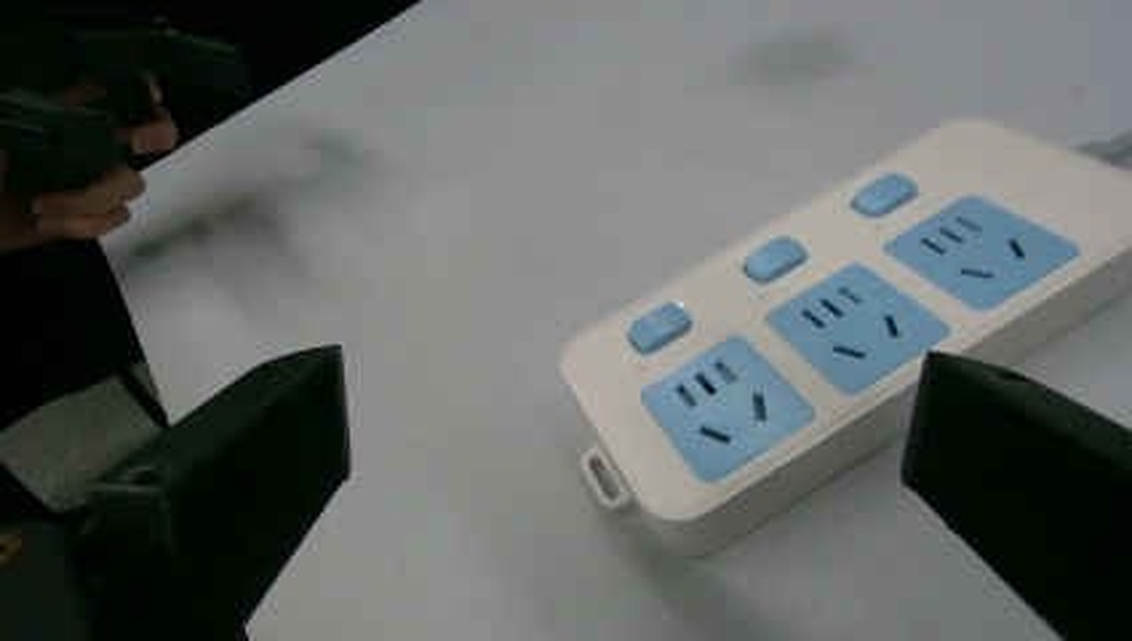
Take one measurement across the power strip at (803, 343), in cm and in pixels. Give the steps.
Real size ≈ 17.5 cm
Edge pixels: (589, 480), (1094, 160)
Size in the image = √((1094 − 589)² + (480 − 160)²) = 598 px
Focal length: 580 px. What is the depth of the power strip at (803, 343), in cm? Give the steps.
Depth = focal length × real size ÷ size in the image = 580 × 17.5 ÷ 598 = 17.0 cm
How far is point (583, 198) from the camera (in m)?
0.278
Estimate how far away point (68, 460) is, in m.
1.339
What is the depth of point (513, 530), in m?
0.182
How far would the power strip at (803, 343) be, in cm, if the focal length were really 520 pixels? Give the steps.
Depth = focal length × real size ÷ size in the image = 520 × 17.5 ÷ 598 = 15.2 cm
